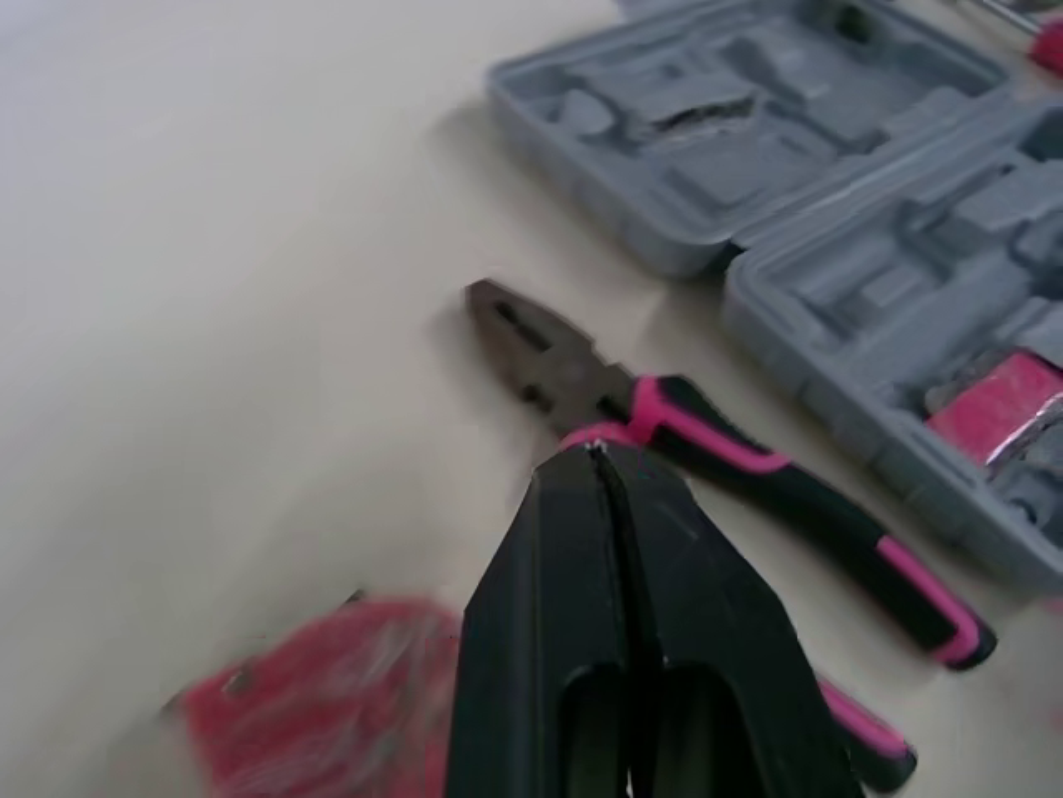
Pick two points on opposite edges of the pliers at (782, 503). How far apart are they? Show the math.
Real span ≈ 14.2 cm
Endpoints: (475, 327), (977, 615)
Apparent span = √((977 - 475)² + (615 - 327)²) = 579 px
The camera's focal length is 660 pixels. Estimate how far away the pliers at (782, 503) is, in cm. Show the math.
Depth = focal length · real span / apparent span = 660 · 14.2 / 579 = 16.2 cm
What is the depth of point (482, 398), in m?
0.183
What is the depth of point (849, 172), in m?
0.228
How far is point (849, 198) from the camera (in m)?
0.218
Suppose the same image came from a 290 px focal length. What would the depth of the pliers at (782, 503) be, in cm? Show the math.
Depth = focal length · real span / apparent span = 290 · 14.2 / 579 = 7.1 cm
